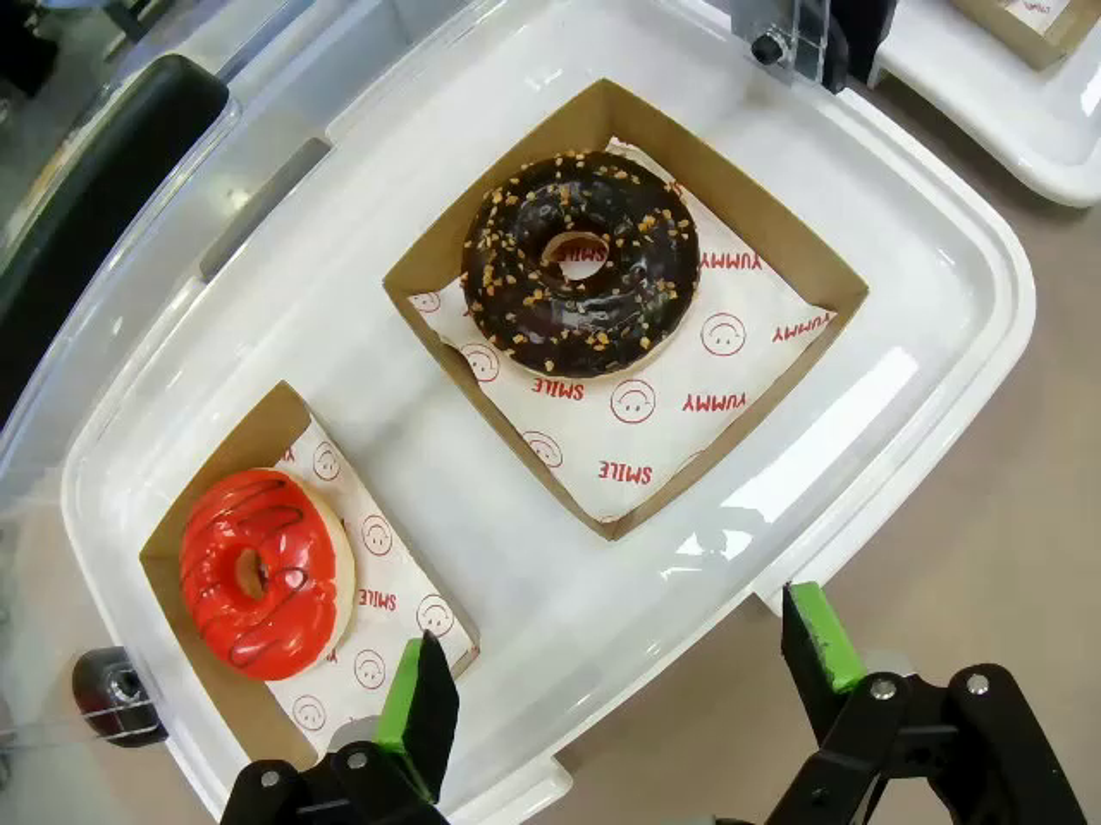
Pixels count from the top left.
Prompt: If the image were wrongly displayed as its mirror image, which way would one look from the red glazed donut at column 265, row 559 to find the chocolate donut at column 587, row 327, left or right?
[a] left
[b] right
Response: a

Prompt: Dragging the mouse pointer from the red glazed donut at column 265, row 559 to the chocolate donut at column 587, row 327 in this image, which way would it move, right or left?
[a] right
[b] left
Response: a

